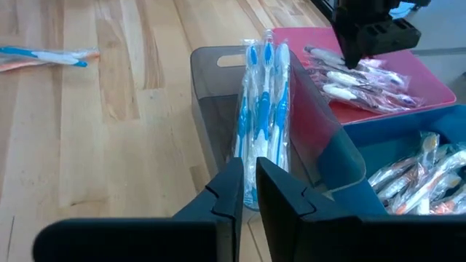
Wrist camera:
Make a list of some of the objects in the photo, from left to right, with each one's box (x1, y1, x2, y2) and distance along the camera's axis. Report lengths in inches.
blue toothbrush: [0, 47, 87, 67], 12.3 in
blue toothbrush: [234, 45, 258, 162], 10.1 in
blue toothbrush: [243, 44, 259, 210], 8.8 in
blue toothbrush: [254, 42, 274, 157], 9.8 in
blue toothbrush: [269, 43, 290, 171], 9.8 in
pink plastic bin: [273, 28, 456, 124], 15.3 in
blue plastic bin: [333, 106, 466, 214], 14.1 in

